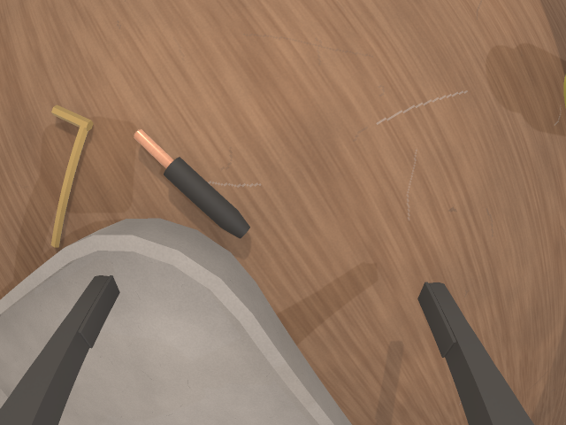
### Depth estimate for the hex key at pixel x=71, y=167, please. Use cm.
9.2 cm

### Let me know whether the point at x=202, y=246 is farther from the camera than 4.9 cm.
yes

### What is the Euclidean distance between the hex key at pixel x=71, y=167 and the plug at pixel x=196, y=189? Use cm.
5.5 cm

